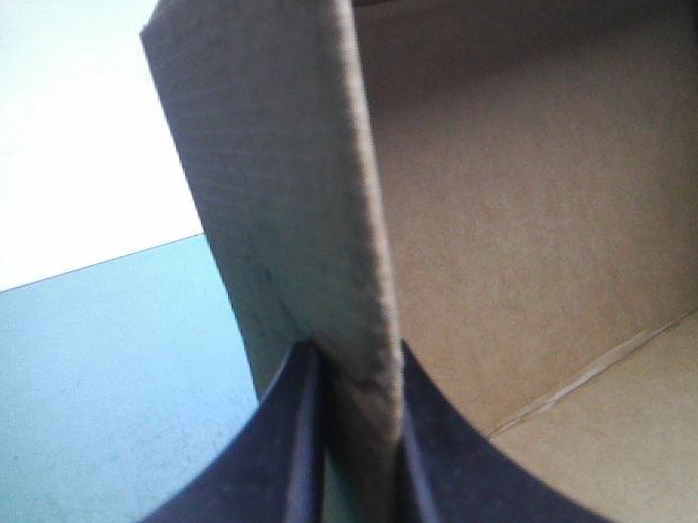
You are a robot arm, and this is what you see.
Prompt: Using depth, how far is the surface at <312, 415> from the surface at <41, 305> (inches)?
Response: 20.7 in

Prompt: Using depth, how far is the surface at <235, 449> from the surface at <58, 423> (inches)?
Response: 17.0 in

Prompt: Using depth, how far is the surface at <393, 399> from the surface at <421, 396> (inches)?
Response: 0.2 in

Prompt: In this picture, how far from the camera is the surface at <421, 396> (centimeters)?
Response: 9.2 cm

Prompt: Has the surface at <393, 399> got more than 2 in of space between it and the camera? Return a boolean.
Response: true

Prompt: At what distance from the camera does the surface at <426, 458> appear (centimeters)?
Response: 7.6 cm

